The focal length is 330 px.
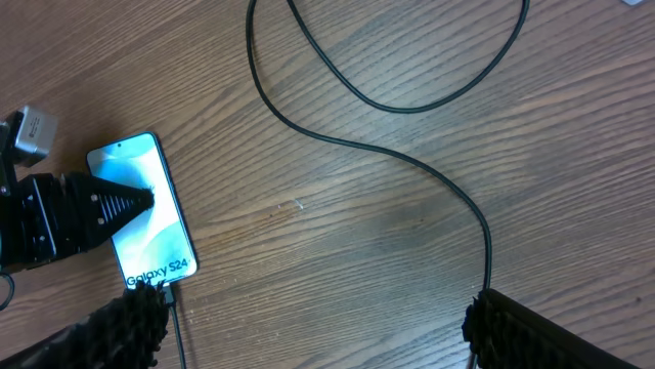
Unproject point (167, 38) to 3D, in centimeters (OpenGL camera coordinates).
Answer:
(-16.7, 15.4, -35.1)

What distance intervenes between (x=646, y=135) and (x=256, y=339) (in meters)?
0.394

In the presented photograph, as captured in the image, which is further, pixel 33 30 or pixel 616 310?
pixel 33 30

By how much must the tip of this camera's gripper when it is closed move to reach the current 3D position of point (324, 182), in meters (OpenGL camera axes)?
(0.001, 0.035, -0.227)

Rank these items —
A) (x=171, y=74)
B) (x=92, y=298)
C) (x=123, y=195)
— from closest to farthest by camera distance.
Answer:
(x=123, y=195)
(x=171, y=74)
(x=92, y=298)

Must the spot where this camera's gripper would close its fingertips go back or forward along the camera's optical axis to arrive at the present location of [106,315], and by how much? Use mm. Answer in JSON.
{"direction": "back", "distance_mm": 23}

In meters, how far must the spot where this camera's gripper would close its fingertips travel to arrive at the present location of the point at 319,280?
0.240

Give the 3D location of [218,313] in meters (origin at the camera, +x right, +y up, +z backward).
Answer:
(-0.113, -0.138, -0.352)

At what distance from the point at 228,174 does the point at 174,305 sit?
159mm

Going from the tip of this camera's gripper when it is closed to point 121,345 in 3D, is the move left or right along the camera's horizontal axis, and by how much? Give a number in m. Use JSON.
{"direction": "left", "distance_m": 0.045}

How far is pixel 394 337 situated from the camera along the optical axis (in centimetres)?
31.4

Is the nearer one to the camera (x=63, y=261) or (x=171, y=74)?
(x=171, y=74)

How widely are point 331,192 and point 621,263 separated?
0.251 m

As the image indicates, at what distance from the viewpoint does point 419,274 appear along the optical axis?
307 millimetres

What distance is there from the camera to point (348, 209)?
0.318 metres

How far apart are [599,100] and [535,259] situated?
141 millimetres

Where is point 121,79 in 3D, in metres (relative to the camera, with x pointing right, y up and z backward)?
(-0.225, 0.115, -0.365)

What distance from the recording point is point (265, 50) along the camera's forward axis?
328 millimetres

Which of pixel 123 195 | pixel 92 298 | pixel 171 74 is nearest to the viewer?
pixel 123 195

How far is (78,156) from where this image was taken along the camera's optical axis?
1.253 ft

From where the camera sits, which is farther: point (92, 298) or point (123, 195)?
point (92, 298)

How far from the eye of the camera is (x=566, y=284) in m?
0.281

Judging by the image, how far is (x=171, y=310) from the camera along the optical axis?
363 mm

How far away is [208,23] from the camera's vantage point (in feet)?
1.115

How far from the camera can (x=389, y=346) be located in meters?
0.315

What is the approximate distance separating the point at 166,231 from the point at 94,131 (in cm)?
14.6

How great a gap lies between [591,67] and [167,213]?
1.355 feet
